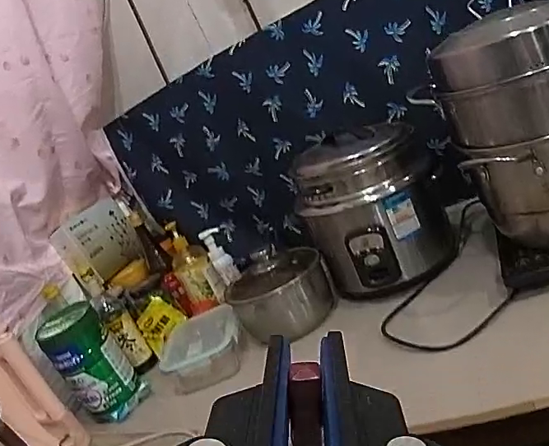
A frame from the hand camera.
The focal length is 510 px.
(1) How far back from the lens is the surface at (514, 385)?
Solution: 0.517 m
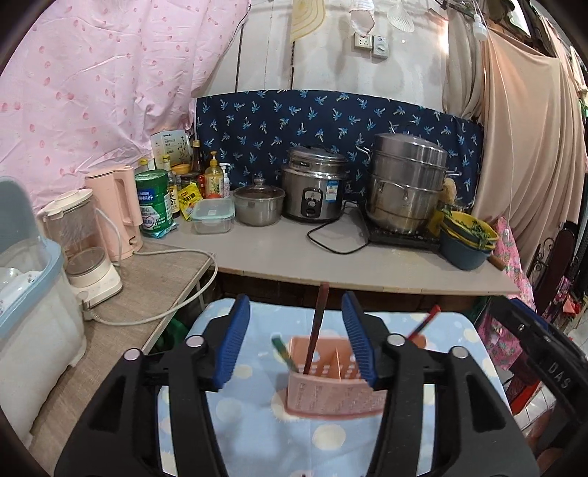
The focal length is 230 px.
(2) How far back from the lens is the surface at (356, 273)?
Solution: 0.583 m
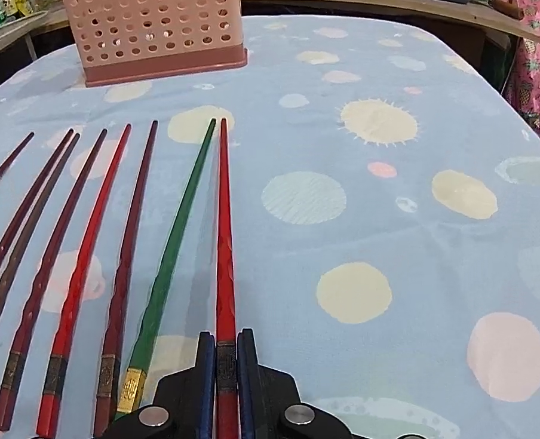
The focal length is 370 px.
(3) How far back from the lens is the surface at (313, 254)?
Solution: 0.185 m
